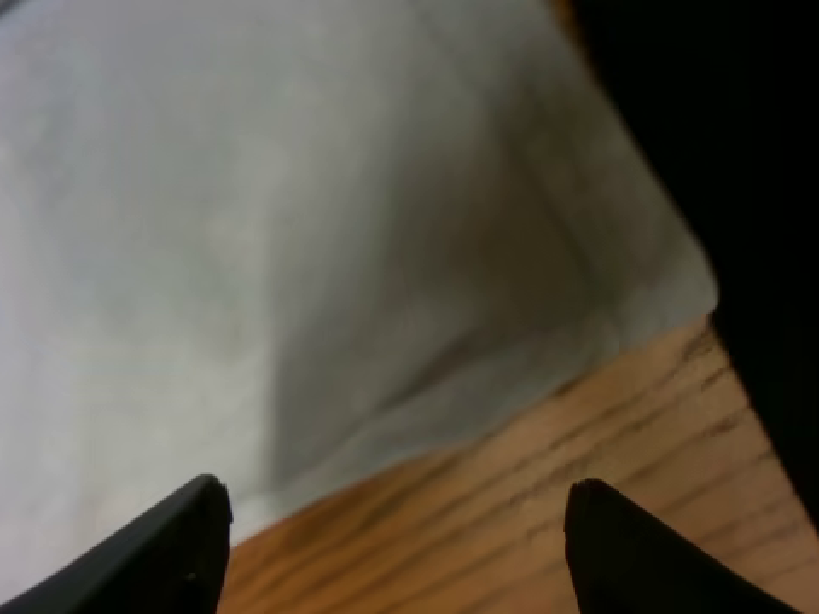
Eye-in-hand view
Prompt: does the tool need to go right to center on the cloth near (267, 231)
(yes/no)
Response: no

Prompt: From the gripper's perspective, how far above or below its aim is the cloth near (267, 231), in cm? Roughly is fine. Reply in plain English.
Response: 4 centimeters up in the tool frame.

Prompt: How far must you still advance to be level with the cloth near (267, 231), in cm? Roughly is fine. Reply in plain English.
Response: About 3 centimeters along the axis.

